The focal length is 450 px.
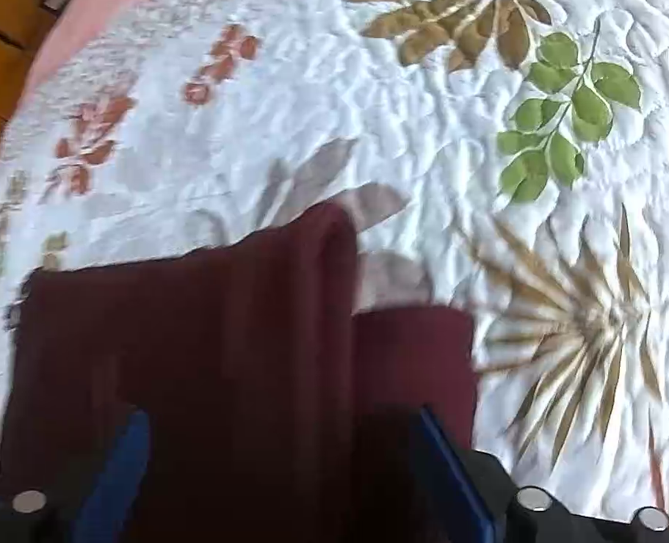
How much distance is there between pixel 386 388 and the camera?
0.148 m

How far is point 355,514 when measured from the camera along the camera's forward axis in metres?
0.136

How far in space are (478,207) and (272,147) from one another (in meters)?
0.131

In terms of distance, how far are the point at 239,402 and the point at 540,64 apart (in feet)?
0.679

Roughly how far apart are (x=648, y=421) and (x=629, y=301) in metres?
0.044

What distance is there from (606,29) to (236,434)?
254mm

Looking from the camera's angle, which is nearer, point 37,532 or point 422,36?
point 37,532

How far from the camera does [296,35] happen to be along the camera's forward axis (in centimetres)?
28.4

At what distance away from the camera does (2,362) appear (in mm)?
387

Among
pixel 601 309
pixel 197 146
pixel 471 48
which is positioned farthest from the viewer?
pixel 197 146

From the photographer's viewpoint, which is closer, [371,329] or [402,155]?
[371,329]

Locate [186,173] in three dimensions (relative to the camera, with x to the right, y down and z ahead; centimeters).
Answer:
(-10.1, -6.9, 29.6)

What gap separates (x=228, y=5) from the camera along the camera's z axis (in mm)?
349

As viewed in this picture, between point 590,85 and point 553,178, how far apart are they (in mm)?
55

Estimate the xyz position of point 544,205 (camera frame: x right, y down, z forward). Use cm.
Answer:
(8.7, -2.8, 17.1)

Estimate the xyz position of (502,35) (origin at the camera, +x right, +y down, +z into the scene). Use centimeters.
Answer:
(9.2, -12.4, 20.5)

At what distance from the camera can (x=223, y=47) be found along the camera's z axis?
32.8cm

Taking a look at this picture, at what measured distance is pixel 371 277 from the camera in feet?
0.663

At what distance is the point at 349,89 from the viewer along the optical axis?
244mm

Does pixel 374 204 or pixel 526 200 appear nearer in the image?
pixel 526 200

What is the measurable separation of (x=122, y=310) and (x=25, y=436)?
0.396 feet

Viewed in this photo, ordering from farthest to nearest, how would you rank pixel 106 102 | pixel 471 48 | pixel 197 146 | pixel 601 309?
pixel 106 102, pixel 197 146, pixel 471 48, pixel 601 309

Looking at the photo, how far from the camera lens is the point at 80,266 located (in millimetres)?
339
